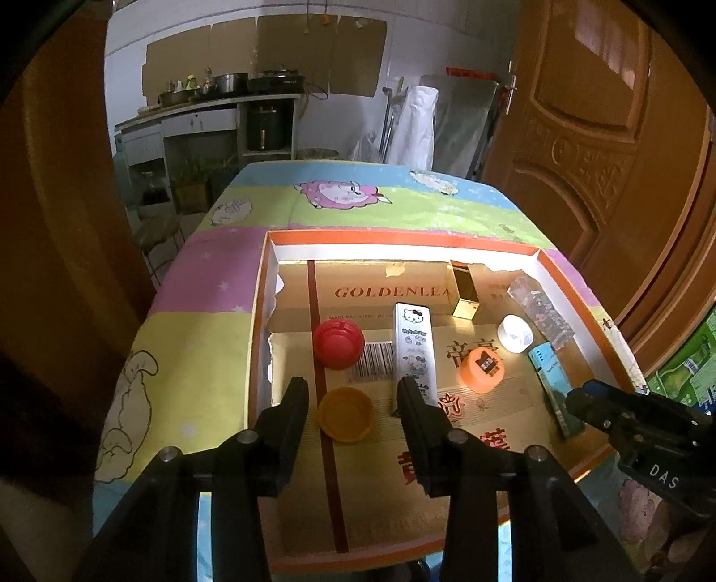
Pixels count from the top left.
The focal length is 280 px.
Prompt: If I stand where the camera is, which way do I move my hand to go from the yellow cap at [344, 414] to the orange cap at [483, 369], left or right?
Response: Right

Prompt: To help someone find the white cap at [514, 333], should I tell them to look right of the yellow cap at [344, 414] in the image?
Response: Yes

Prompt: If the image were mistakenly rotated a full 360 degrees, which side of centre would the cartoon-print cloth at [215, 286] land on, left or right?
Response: Left

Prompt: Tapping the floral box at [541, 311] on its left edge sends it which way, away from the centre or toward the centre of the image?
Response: Away from the centre

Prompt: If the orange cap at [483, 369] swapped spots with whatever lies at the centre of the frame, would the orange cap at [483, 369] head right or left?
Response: Left

